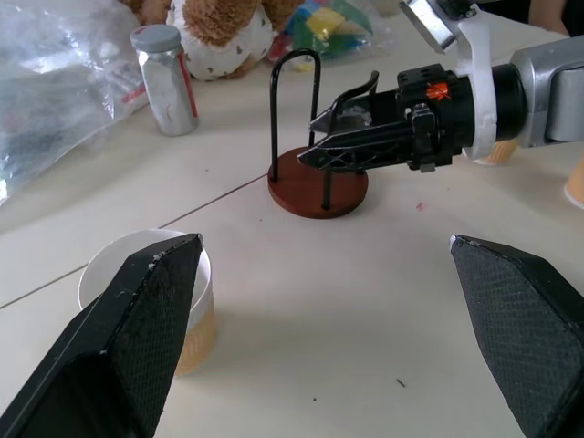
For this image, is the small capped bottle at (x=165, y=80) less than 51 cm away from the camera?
Yes.
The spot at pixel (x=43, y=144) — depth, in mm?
354
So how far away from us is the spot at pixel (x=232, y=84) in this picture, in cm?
51.3
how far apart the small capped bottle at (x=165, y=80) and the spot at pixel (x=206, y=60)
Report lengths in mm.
99
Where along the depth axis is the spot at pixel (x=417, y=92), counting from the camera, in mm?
228
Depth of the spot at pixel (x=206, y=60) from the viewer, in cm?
44.4
